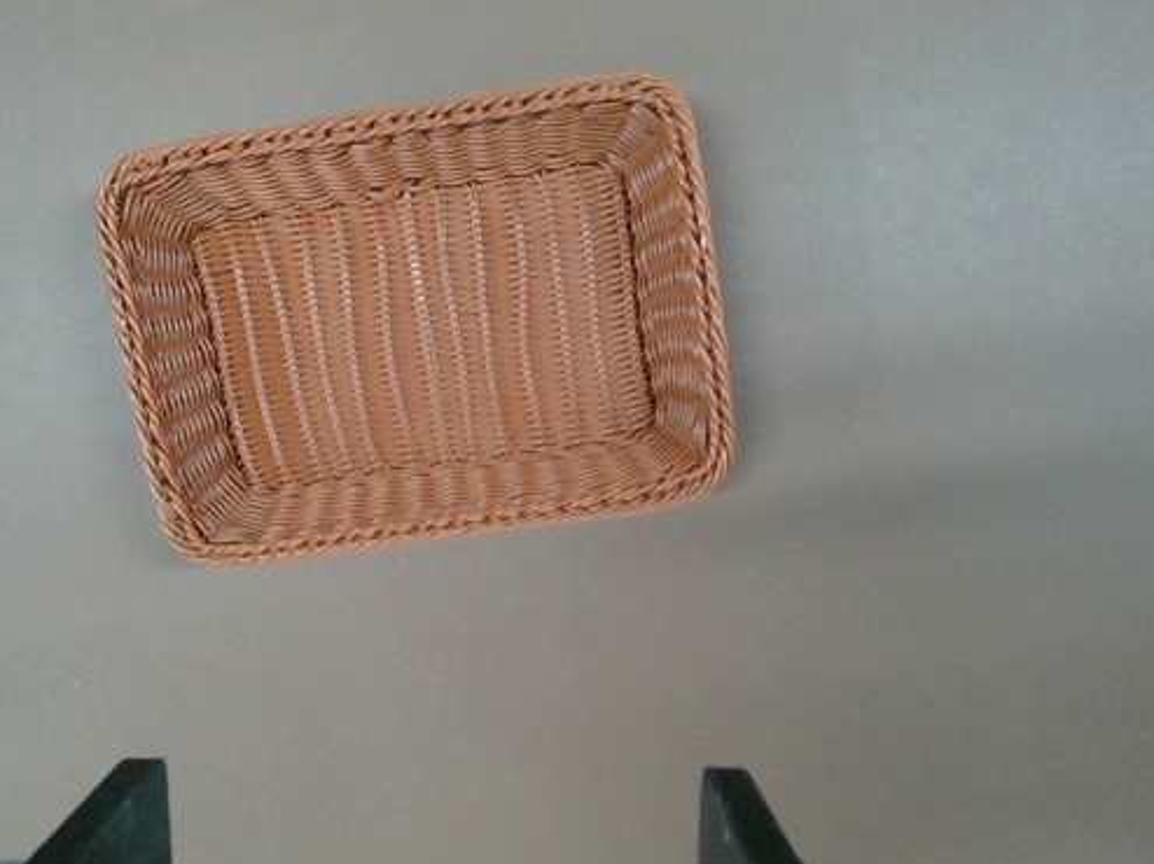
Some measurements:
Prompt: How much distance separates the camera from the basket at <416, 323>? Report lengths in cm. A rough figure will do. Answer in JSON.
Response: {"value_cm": 58}

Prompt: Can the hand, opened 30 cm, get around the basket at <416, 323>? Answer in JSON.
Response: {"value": true}

